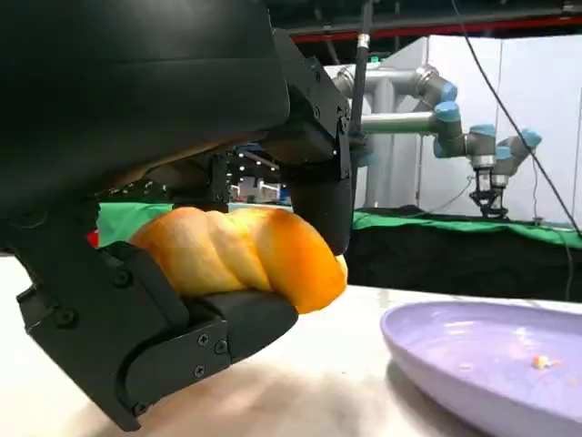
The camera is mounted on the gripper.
> Could you estimate how much farther the spot at (x=441, y=47) is from the camera than the spot at (x=249, y=411), in m? No need to be exact.
1.8m
> In the actual world, the spot at (x=567, y=63) is how far from the spot at (x=532, y=108), in m? No need to be exact.
0.3m
> Camera distance of the spot at (x=39, y=364), in m? No need to be exact.
0.2m
> Roughly how far is the spot at (x=441, y=47) from the spot at (x=383, y=28) in the actual scene, in m? No need to be exact.
2.9m
